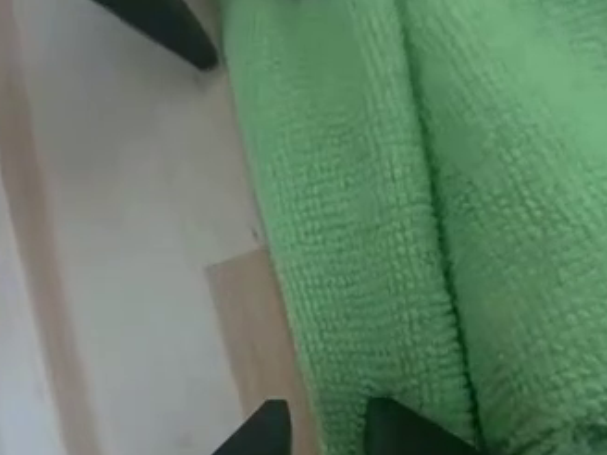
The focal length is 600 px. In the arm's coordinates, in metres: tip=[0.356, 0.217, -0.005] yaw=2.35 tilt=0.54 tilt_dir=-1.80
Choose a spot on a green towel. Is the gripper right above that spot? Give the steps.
Green towel: at (554, 154)
Where the gripper would land: (330, 420)
Error right in the picture: about 0.038 m
Error up in the picture: about 0.043 m
Picture right, in the arm's axes = (cos(yaw), sin(yaw)) = (cos(2.35), sin(2.35)) = (-0.703, 0.711)
Picture up, in the arm's axes = (-sin(yaw), cos(yaw)) = (-0.711, -0.703)
Move = error right * picture right + error up * picture up = 0.038 * (-0.703, 0.711) + 0.043 * (-0.711, -0.703) = (-0.057, -0.003) m
Goal = tip + move = (0.356, 0.217) + (-0.057, -0.003) = (0.299, 0.214) m
Distance to move = sqrt((-0.057)^2 + (-0.003)^2) = 0.057 m
Lined up (within 0.02 m)? 0.057 >= 0.02, so no
